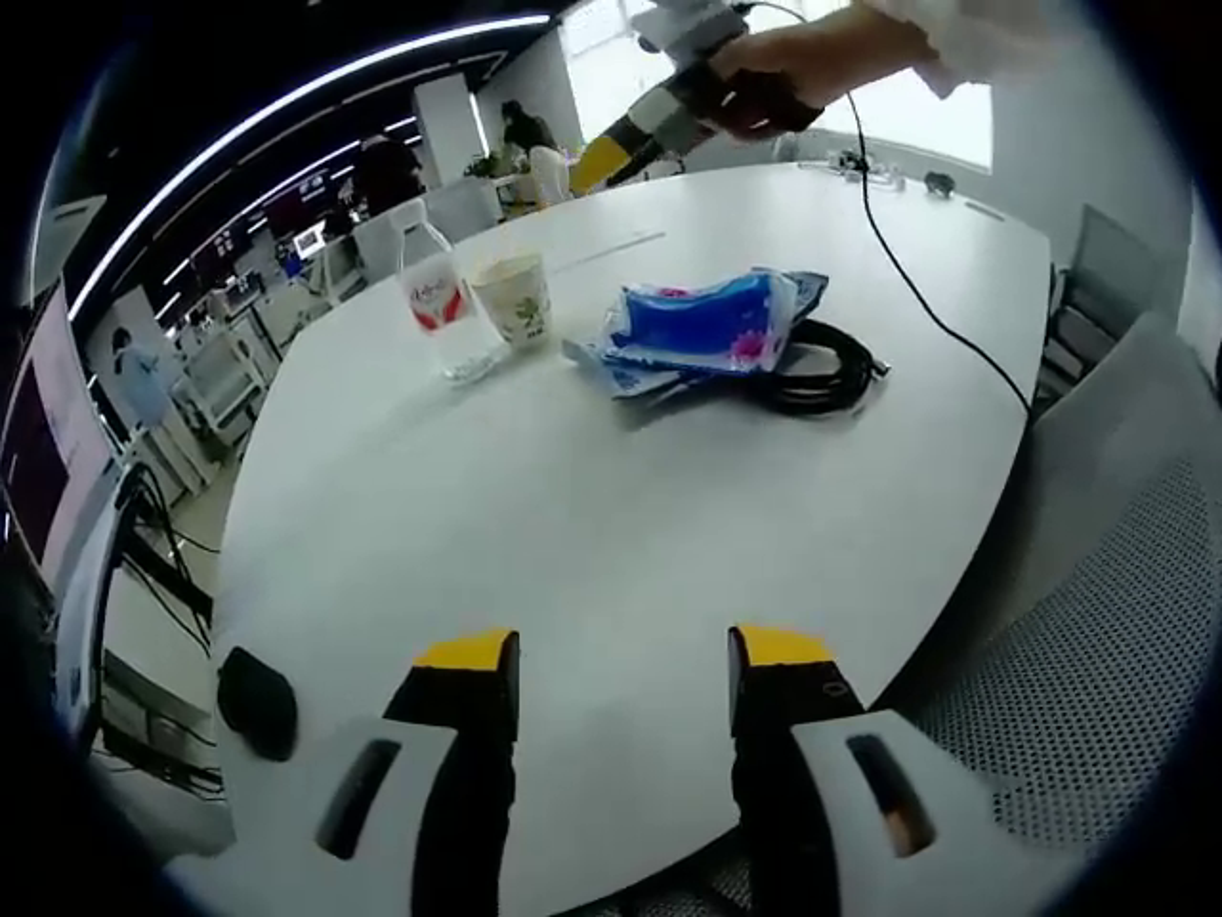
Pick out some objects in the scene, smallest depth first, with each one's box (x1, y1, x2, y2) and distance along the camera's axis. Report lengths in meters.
coiled black cable: [748, 319, 890, 416], 0.255 m
blue wet wipes pack: [603, 271, 798, 374], 0.269 m
blue wet wipes pack: [563, 267, 829, 399], 0.290 m
paper cup: [472, 254, 550, 348], 0.323 m
clear plastic bottle: [393, 199, 506, 382], 0.330 m

